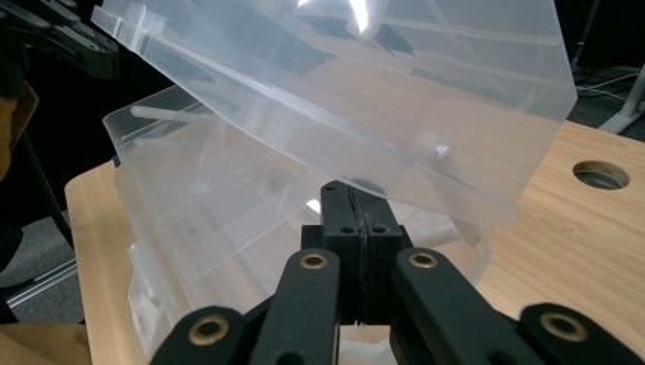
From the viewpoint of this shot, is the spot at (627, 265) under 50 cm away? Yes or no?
Yes.
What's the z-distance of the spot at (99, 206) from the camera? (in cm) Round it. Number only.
48
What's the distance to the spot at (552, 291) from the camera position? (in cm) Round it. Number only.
27
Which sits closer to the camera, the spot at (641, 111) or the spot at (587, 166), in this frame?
spot at (587, 166)
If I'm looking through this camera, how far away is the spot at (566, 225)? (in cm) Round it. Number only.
32
